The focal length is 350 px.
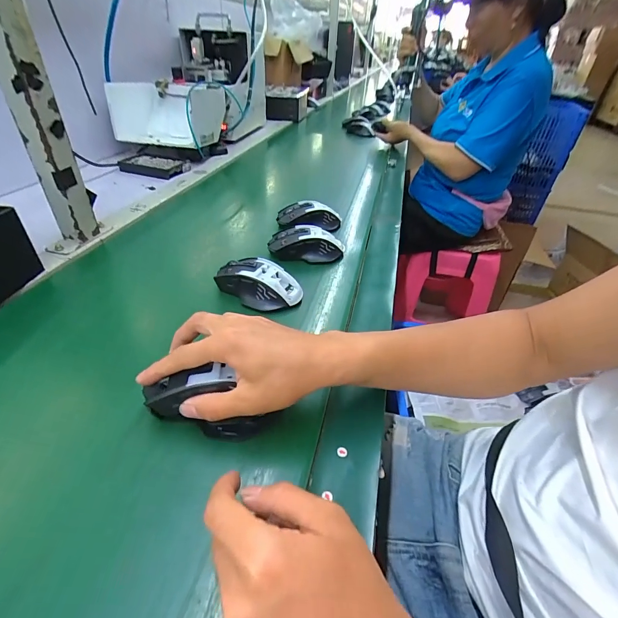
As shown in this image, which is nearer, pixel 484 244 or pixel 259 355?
pixel 259 355

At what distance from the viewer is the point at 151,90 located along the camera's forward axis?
918mm

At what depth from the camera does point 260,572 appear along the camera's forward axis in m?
0.16

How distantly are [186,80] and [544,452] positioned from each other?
45.34 inches

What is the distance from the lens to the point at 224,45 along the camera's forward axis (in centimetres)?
105.3

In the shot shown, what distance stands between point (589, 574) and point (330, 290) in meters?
0.36

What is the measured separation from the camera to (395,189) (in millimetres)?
810

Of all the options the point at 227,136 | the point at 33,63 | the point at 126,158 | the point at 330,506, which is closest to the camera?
the point at 330,506

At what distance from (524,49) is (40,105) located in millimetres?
1008

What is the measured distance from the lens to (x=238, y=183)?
1151 mm

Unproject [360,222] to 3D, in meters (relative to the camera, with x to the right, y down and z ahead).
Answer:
(0.095, -0.160, 0.648)

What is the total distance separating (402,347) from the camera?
11.51 inches

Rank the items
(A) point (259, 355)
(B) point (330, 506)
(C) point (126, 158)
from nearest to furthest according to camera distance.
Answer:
(B) point (330, 506) < (A) point (259, 355) < (C) point (126, 158)

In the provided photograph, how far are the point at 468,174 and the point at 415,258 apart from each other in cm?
31.1

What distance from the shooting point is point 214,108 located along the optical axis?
2.849 ft

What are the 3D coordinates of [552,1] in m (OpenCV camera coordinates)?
(0.580, -0.732, 0.829)

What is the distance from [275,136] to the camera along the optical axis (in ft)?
3.91

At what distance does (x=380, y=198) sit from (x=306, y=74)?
127.6 centimetres

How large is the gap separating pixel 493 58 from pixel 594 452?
3.387 feet

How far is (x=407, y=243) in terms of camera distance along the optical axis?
1120 millimetres

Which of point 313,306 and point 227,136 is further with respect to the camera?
point 227,136

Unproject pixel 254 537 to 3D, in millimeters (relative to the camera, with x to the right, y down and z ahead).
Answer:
(-27, 114, 174)

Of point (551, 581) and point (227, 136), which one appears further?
point (227, 136)
